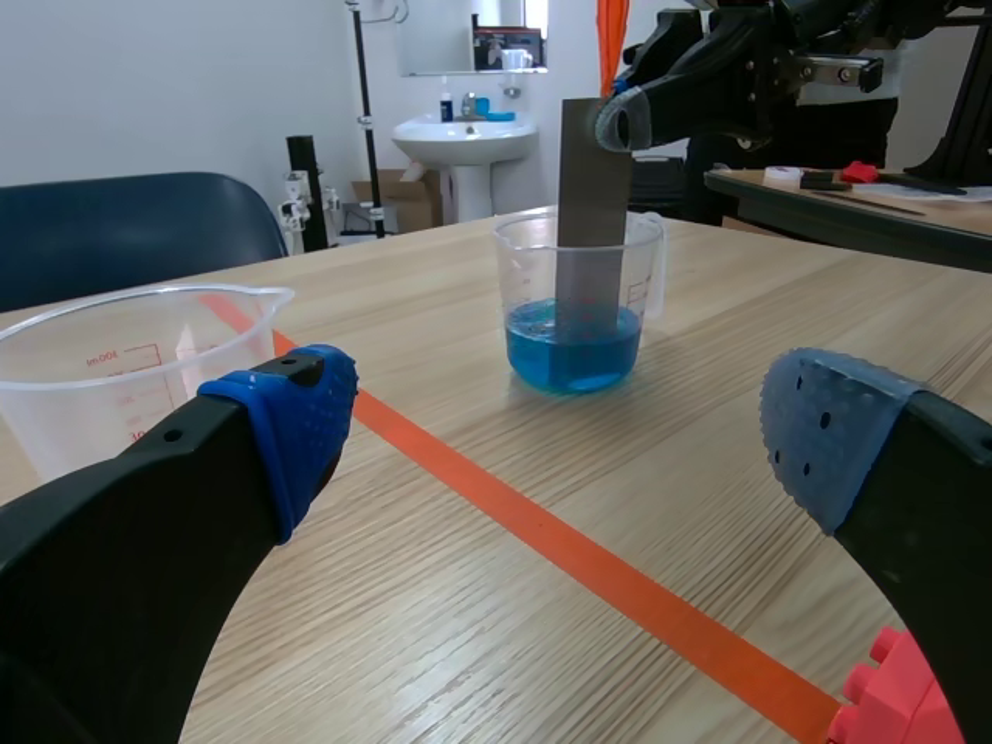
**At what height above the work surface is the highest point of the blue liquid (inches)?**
About 1.9in.

